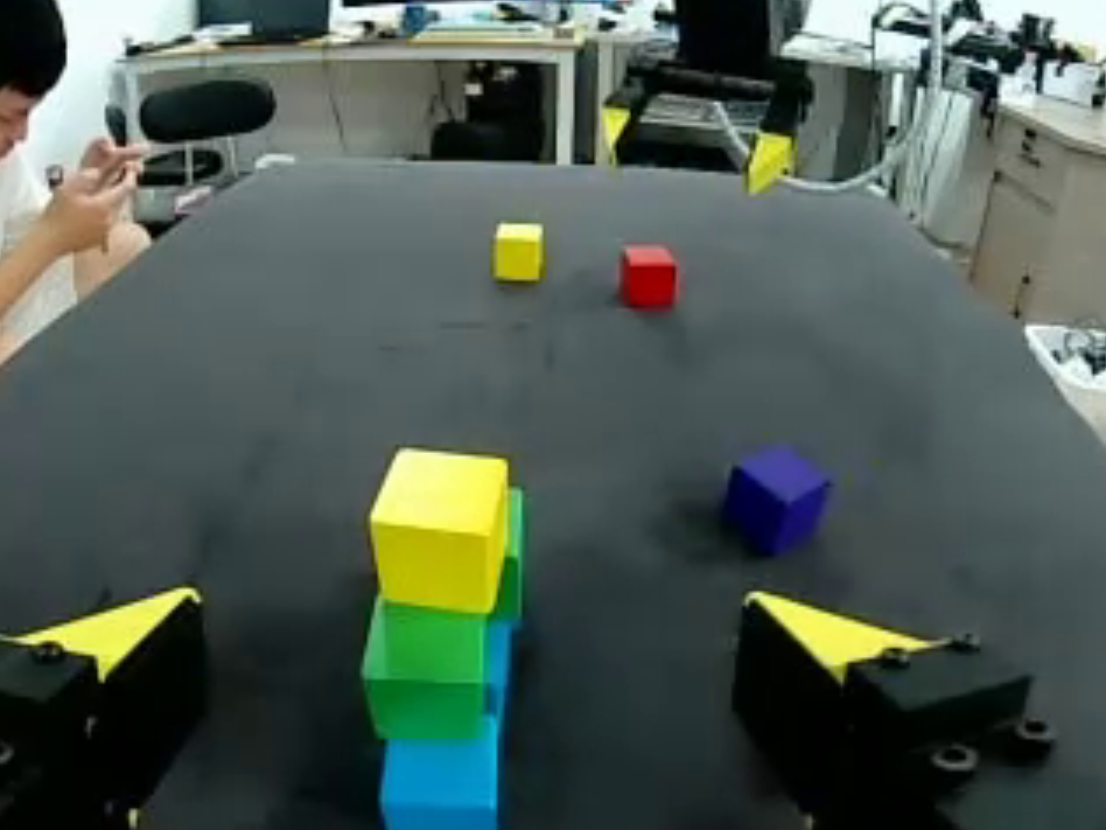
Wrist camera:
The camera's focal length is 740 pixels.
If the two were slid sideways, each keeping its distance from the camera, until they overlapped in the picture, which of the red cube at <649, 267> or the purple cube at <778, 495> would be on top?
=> the purple cube
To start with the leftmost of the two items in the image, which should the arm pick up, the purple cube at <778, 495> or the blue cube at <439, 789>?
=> the blue cube
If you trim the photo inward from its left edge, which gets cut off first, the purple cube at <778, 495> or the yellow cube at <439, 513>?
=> the yellow cube
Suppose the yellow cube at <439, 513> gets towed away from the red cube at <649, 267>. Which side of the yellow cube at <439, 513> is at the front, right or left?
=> left
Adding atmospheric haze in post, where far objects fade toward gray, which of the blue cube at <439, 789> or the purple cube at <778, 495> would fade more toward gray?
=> the purple cube
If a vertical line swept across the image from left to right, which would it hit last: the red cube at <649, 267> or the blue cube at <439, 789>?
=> the red cube
